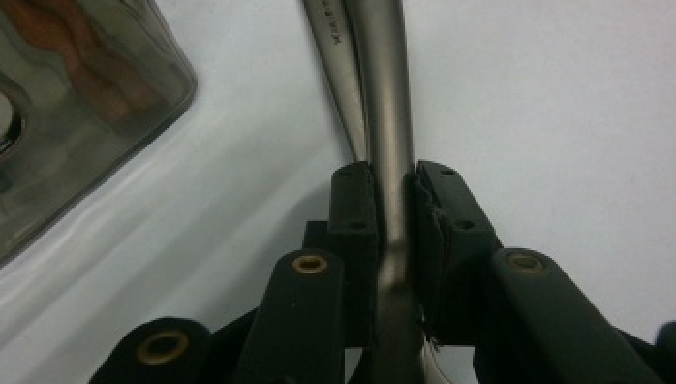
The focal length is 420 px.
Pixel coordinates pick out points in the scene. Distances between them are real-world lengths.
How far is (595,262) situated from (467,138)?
0.154 feet

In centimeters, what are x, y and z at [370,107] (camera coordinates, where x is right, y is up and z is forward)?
(0.8, 2.0, 9.8)

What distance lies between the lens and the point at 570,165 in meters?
0.116

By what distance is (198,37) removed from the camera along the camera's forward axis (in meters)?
0.131

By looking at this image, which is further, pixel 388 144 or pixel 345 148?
pixel 345 148

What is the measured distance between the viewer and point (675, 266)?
10.7 cm

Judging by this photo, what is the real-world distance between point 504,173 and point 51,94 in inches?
4.29

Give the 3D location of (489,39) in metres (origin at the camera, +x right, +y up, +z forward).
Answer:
(0.047, 0.048, 0.129)

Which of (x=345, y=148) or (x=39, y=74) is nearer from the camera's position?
(x=39, y=74)

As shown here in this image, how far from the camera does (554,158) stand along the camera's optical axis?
0.117 m

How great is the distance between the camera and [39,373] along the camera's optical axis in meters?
0.103

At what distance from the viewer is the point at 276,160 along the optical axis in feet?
0.388

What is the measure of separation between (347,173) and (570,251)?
0.064 m

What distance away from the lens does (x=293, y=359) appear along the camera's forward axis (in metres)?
0.053

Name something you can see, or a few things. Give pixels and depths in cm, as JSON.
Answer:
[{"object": "grey metal utensil handle", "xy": [382, 68], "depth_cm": 10.0}]

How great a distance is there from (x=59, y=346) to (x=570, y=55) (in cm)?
16.3

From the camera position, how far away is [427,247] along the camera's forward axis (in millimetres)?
83

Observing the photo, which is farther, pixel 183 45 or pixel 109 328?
pixel 183 45
